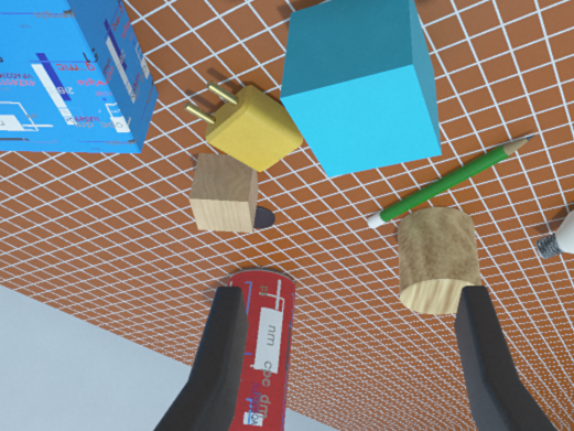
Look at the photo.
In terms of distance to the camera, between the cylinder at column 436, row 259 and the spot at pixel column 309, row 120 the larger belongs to the cylinder at column 436, row 259.
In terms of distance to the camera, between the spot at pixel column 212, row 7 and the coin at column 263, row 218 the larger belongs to the coin at column 263, row 218.
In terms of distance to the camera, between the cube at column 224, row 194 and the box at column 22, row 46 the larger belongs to the cube.
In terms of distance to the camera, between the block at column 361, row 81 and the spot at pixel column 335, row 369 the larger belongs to the spot at pixel column 335, row 369.
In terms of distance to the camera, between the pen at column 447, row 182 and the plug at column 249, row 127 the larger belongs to the pen.
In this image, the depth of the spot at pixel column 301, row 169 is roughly 31 centimetres.
